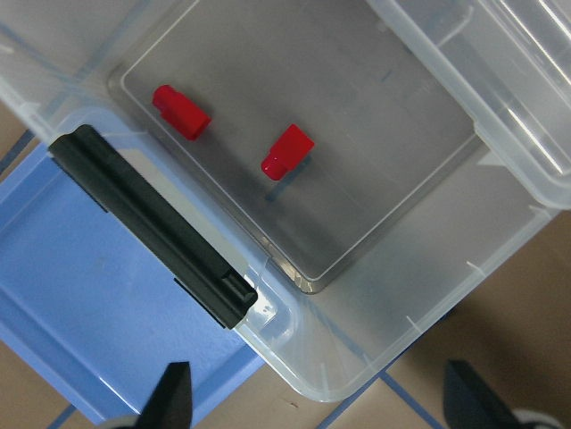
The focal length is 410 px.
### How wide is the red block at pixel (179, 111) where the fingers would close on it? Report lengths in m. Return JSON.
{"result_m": 0.032}

